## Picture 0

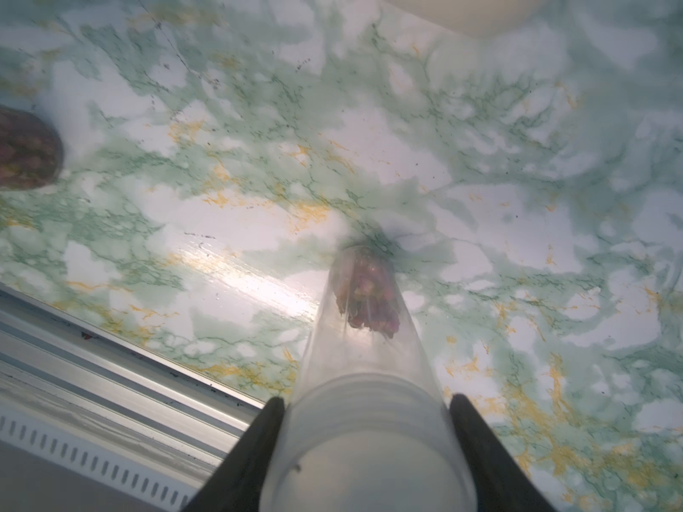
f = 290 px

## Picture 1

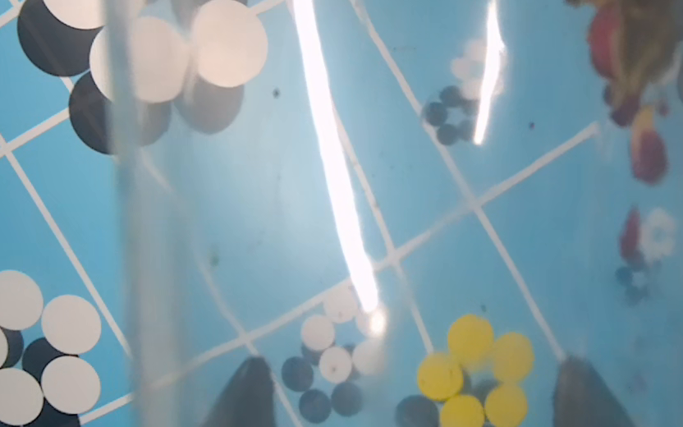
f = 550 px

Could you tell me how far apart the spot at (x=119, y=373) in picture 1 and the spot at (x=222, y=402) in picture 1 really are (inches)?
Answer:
Approx. 14.8 inches
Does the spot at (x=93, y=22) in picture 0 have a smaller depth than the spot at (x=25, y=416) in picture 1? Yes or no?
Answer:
Yes
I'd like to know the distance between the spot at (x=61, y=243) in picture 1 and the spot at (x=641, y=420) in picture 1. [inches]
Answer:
Approx. 16.3 inches
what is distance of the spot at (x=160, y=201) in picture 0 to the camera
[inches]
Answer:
Approx. 10.2 inches
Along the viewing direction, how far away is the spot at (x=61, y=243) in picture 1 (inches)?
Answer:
Approx. 16.3 inches
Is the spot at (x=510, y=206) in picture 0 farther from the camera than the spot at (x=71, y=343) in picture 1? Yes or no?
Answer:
No
